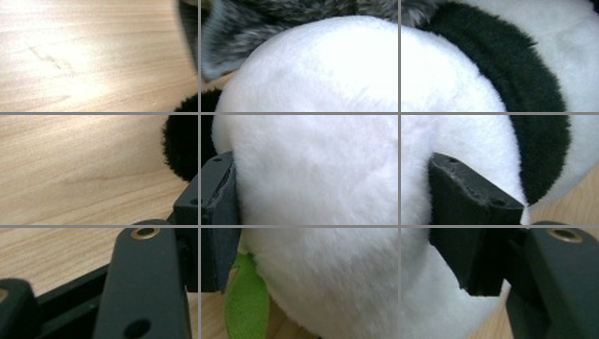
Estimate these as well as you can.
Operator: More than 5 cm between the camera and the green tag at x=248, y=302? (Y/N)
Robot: Y
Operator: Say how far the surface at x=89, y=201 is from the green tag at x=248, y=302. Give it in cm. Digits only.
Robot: 9.8
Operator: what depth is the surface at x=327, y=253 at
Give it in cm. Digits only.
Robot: 8.6
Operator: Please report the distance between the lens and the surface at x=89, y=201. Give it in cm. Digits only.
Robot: 14.3
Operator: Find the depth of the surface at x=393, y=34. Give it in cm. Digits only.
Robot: 11.8
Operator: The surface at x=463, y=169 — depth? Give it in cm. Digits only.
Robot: 8.5
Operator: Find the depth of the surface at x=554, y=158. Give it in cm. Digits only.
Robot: 12.3
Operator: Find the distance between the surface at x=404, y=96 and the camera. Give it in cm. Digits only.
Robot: 9.9
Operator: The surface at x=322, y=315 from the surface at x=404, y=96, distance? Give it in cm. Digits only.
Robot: 7.3
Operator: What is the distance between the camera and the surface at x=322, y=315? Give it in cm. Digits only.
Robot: 9.0
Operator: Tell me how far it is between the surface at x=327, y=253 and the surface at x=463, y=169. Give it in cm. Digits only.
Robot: 4.5
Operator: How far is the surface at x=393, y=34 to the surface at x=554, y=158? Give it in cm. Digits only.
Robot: 8.2
